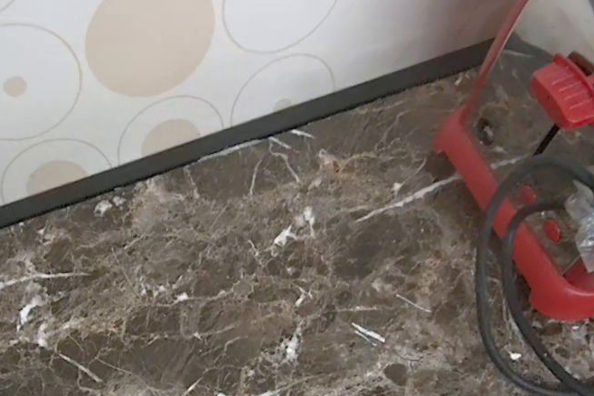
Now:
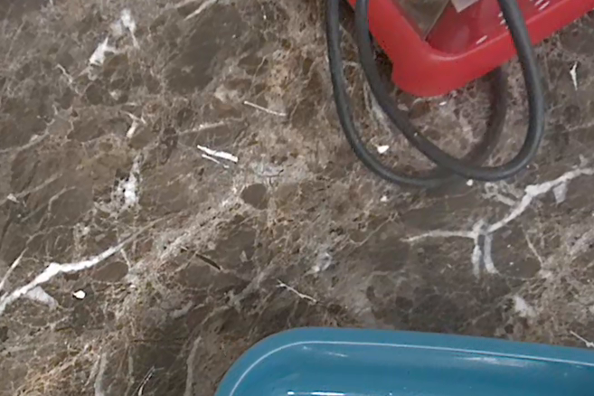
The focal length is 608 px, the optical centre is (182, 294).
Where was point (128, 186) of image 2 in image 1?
[290, 344]
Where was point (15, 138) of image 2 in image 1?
[207, 290]
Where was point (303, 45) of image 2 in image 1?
[452, 258]
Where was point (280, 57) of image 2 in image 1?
[432, 264]
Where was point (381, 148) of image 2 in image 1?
[513, 355]
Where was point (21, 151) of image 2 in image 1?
[210, 301]
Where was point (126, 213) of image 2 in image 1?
[285, 366]
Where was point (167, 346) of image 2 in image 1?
out of view
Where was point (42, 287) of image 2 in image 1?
out of view
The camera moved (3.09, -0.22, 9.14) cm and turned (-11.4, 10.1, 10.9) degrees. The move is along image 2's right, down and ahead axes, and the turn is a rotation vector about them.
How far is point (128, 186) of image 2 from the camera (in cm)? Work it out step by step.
Match in image 1: (290, 344)
Lens distortion: small, but non-square pixels can throw off triangulation
Depth ≈ 37.6 cm
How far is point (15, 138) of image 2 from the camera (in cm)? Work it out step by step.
Match in image 1: (207, 290)
Lens distortion: small, but non-square pixels can throw off triangulation
Depth ≈ 38.3 cm
